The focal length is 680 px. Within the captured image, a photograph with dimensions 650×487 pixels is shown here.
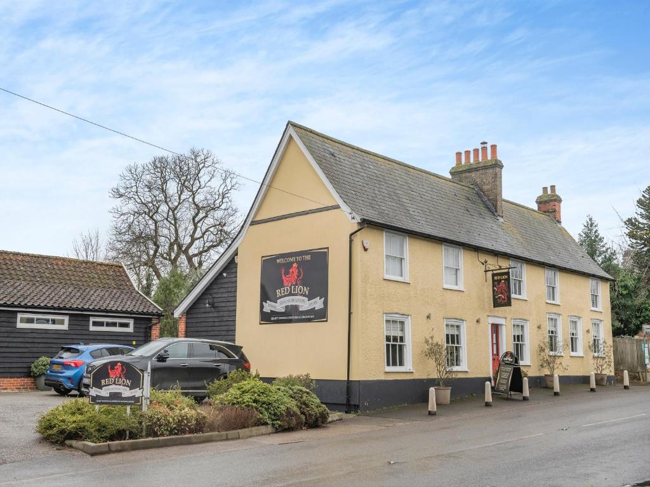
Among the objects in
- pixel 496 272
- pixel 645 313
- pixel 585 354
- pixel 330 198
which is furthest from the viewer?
pixel 645 313

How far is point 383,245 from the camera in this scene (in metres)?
19.7

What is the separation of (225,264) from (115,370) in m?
10.9

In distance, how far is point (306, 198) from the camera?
2059 centimetres

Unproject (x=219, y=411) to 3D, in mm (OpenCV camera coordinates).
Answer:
(-2190, 3514, 14125)

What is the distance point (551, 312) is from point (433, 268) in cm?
803

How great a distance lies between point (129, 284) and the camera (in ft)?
97.0

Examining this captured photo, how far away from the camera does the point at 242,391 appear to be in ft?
48.9

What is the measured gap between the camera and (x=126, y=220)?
4022 cm

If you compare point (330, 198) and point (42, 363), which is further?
point (42, 363)

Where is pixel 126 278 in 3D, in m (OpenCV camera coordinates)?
(-8.79, 1.53, 29.92)

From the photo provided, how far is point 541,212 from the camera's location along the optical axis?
107 ft

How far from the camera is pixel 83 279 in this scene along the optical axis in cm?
2811

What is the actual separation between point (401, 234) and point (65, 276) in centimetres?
1488

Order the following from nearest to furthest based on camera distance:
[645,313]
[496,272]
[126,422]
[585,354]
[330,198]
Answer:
1. [126,422]
2. [330,198]
3. [496,272]
4. [585,354]
5. [645,313]

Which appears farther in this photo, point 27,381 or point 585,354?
point 585,354

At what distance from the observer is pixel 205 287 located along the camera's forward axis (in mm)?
24062

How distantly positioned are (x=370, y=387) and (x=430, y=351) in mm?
2612

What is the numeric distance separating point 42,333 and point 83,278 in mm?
3898

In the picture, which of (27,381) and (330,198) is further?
(27,381)

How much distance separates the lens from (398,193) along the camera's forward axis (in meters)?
22.4

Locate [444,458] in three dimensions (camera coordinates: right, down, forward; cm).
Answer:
(182, 329, 1038)

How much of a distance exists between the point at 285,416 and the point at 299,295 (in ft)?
19.7
